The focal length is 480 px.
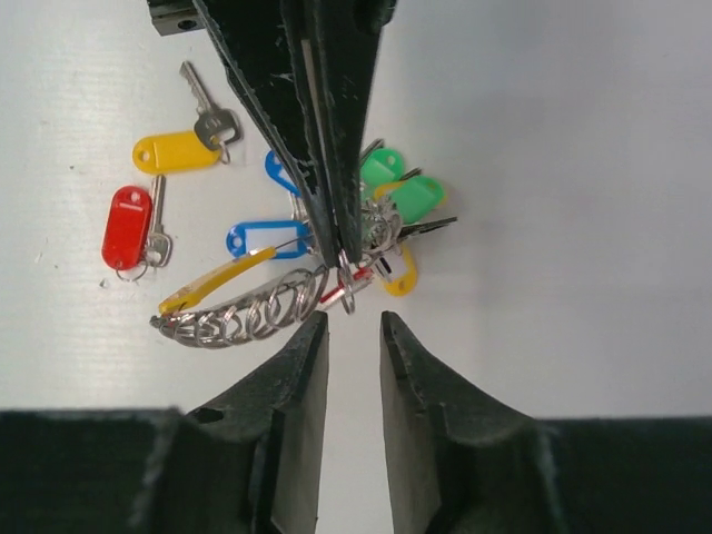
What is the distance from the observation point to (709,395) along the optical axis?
313mm

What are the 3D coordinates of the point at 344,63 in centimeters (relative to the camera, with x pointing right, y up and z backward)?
(-0.3, 5.0, -11.8)

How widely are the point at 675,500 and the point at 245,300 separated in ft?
0.454

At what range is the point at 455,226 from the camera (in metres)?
0.292

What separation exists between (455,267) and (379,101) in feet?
0.358

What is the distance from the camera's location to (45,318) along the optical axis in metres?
0.277

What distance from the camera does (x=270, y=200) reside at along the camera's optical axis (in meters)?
0.282

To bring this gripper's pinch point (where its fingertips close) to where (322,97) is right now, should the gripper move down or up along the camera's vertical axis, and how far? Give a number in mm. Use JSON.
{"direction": "up", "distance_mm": 61}

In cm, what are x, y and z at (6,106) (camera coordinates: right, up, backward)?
(-19.6, 9.0, -26.7)

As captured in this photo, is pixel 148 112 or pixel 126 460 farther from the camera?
pixel 148 112

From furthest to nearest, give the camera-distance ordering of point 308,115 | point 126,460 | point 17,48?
point 17,48, point 308,115, point 126,460

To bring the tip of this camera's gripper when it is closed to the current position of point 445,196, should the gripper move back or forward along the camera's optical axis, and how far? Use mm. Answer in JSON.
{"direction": "forward", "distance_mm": 139}

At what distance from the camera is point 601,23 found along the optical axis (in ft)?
0.953

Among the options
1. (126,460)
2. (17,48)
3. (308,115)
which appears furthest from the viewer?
(17,48)

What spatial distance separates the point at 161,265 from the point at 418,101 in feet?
0.587

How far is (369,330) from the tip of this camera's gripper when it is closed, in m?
0.145

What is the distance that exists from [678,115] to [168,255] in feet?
1.068

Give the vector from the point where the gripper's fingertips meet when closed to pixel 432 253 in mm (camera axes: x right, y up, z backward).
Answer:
(47, 26, -142)

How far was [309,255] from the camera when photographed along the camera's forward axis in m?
0.282

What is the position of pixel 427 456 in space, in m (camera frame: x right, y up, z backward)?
(0.008, -0.022, -0.056)

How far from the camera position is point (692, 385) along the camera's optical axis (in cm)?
31.2

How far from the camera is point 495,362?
0.984ft

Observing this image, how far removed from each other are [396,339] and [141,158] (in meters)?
0.217

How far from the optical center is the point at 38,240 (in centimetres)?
27.3

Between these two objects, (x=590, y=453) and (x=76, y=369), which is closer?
(x=590, y=453)

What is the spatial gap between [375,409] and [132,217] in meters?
0.183

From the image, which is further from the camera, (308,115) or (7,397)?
(7,397)
